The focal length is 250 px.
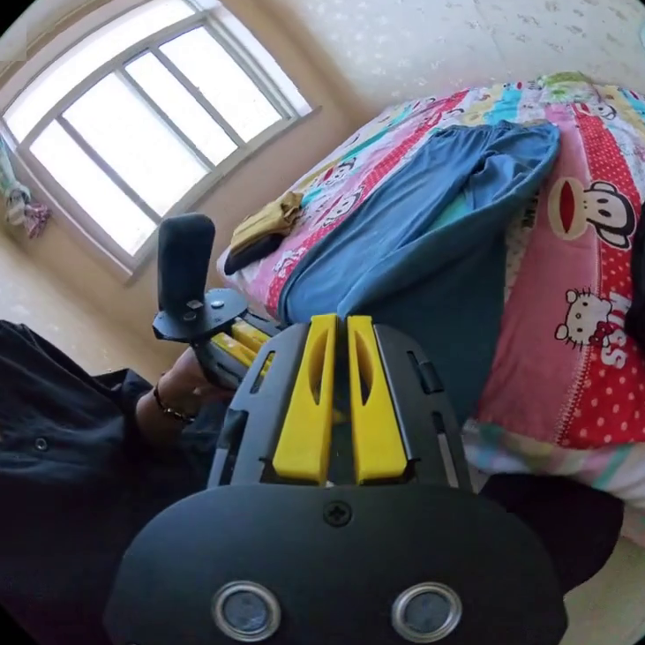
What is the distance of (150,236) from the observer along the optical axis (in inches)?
57.31

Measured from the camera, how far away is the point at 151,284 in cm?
151.8

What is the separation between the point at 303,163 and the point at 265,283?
1.527 metres

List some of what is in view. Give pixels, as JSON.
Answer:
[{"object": "blue pants", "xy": [408, 244]}]

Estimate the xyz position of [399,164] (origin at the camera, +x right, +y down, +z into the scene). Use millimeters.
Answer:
(256, -542, 722)

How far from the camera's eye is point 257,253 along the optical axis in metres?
0.848

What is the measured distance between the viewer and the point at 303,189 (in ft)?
3.741

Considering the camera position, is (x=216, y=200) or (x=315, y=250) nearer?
(x=315, y=250)

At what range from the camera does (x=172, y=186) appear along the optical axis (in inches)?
58.41

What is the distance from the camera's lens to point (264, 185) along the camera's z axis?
167.1cm

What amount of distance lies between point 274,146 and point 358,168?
111.2cm

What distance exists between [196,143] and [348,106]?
130.5cm

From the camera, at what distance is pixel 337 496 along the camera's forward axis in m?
0.050

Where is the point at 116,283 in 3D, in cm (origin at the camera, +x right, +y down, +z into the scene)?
(-144.7, -27.2, 138.6)

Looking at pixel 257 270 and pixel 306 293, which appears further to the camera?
pixel 257 270

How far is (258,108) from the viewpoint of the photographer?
1.604 m

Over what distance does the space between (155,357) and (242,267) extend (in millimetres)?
1313

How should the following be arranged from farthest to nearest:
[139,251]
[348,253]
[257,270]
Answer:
[139,251] → [257,270] → [348,253]
